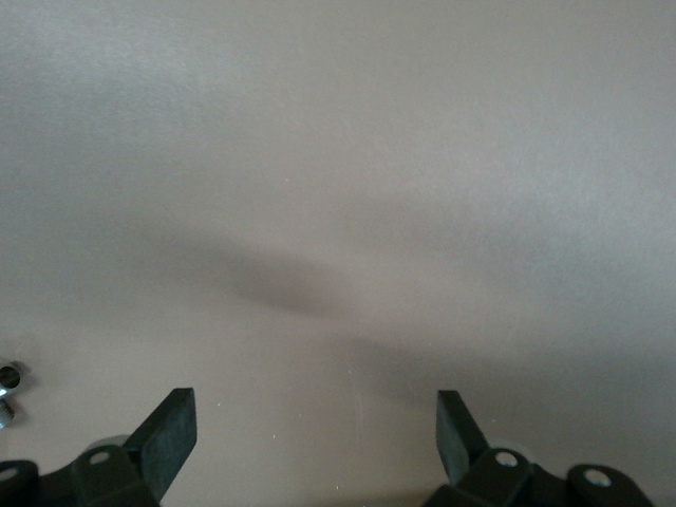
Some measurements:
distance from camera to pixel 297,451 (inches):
10.9
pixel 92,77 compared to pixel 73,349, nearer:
pixel 92,77
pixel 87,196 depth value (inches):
9.1
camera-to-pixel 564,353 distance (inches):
10.2
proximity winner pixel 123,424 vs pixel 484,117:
pixel 484,117
